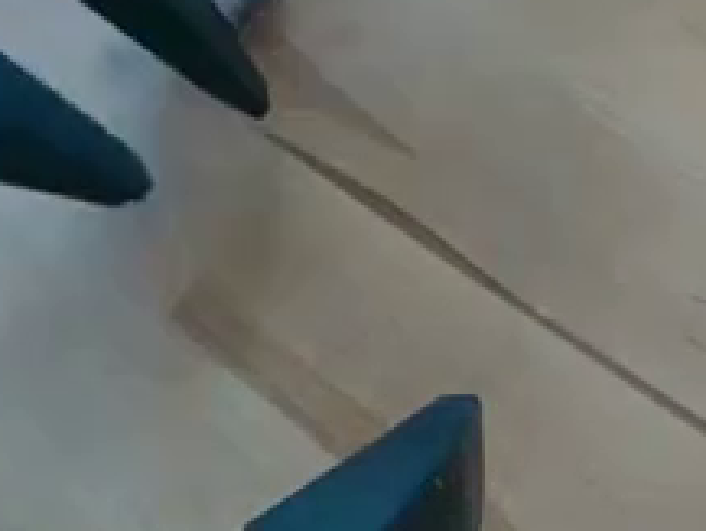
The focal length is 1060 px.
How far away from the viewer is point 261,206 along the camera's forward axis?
0.242m

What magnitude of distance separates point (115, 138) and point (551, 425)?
0.366 feet

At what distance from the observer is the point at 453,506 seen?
0.297 ft

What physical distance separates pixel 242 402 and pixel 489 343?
0.177 feet

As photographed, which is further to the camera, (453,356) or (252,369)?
(252,369)

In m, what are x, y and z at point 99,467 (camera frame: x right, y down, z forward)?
(-0.050, 0.042, 0.239)

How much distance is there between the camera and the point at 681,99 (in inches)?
7.98

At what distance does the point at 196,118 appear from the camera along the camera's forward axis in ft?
0.848

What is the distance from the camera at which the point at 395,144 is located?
0.231 meters

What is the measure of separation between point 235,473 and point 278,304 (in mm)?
35

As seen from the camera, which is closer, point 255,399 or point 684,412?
point 684,412

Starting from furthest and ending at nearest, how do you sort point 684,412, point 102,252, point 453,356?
point 102,252
point 453,356
point 684,412

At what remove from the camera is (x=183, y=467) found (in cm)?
22.9

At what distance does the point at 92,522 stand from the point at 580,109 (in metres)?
0.130

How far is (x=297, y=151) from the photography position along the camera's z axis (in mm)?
242

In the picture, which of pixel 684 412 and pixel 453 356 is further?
pixel 453 356

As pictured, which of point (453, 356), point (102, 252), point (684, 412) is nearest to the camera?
point (684, 412)

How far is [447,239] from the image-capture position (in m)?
0.217

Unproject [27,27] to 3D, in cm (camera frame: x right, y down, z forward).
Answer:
(-7.8, -5.9, 29.4)

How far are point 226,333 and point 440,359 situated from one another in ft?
0.163

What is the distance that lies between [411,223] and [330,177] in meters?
0.023

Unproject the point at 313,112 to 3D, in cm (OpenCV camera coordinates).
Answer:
(-0.7, -3.4, 24.4)

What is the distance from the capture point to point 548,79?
21.8 centimetres
